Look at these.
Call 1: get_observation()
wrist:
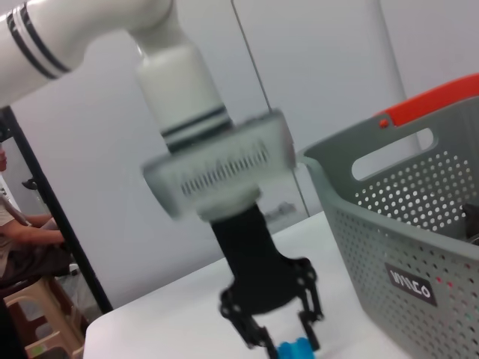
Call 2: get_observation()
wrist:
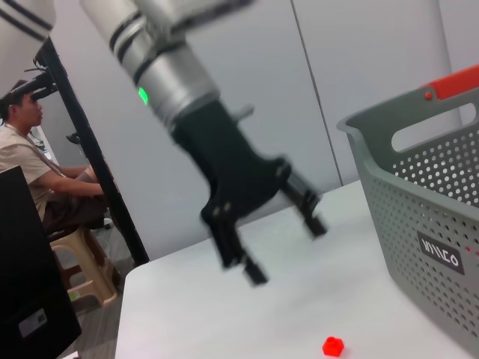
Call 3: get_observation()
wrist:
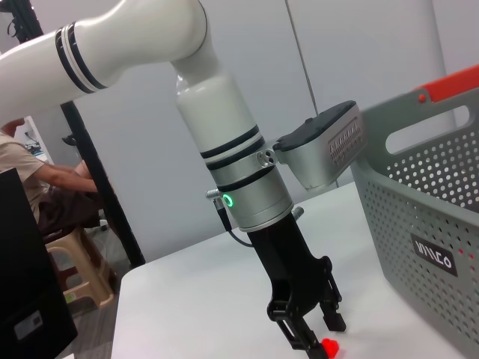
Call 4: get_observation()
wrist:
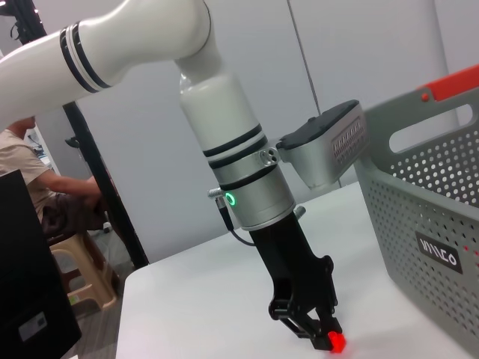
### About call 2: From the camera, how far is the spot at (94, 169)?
1.19 metres.

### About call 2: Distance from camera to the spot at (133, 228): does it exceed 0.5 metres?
Yes.

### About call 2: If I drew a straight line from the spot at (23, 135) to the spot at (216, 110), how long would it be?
1.92 metres.

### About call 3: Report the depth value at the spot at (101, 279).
2.43 metres.

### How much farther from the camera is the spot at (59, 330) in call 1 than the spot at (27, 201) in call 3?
1.52 metres.

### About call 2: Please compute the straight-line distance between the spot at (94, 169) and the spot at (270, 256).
0.68 metres.

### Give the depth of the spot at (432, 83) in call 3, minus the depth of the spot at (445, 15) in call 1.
-0.14 metres.

